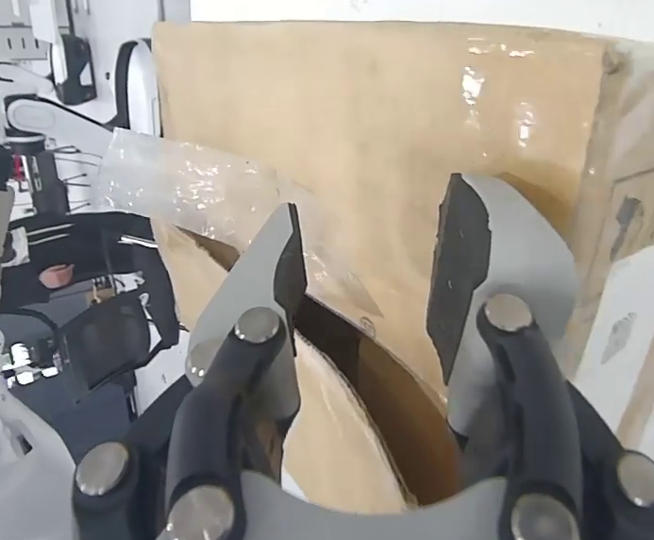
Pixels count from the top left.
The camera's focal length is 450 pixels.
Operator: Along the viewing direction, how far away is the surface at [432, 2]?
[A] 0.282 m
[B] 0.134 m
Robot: A
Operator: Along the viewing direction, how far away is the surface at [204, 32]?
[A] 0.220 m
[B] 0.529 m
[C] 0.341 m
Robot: A
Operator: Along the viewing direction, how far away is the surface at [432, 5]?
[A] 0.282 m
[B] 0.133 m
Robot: A
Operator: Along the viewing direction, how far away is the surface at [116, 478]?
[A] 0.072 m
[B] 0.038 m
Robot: A
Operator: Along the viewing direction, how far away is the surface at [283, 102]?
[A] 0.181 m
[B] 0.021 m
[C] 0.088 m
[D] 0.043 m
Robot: A
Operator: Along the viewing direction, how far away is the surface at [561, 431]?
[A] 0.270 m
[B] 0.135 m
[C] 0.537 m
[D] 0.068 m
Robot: D
